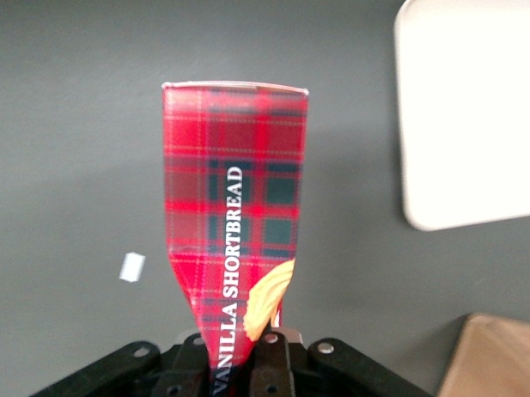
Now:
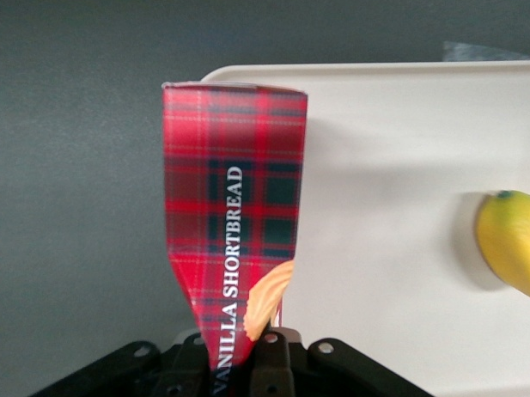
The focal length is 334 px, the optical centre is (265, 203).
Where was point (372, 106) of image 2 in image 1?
[508, 4]
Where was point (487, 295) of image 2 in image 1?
out of view
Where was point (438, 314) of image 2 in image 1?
out of view
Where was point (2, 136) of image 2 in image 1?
[276, 54]
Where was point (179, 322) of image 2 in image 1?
[381, 168]
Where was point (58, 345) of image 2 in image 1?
[307, 189]
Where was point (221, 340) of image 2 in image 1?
moved
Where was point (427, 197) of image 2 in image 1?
out of view
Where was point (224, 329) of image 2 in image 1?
moved
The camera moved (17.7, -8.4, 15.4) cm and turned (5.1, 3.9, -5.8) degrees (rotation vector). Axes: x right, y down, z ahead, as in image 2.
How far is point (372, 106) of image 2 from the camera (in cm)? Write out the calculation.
In image 1: (508, 4)
Lens distortion: small
Corrected for the turn = (508, 4) rotated by (-5.1, -3.9, 5.8) degrees = (481, 72)
Shift in x = 481 - 372 = 109 px
Pixels from centre = 481 - 265 = 216 px
Depth = (focal length * move right - pixels from centre * move ahead) / shift = (334 * 17.7 - 216 * 15.4) / 109 = (5911.8 - 3326.4) / 109 = 2585.4 / 109 = 23.7 cm
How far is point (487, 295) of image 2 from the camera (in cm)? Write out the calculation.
In image 1: out of view, so can't triangulate
Depth ≈ 26.7 cm
